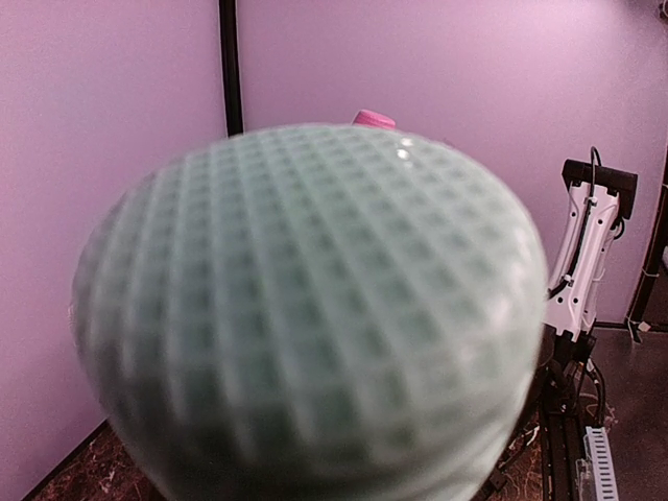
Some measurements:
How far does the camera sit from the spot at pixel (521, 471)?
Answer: 2.7 in
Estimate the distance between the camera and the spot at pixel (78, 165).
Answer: 18.3 in
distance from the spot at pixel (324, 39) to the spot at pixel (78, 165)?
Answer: 21.9 in
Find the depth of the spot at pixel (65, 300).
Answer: 18.3 in
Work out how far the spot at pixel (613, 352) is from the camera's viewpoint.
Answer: 23.0 in
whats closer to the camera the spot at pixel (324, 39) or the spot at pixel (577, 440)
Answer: the spot at pixel (577, 440)
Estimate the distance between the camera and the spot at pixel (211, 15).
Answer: 26.9 in
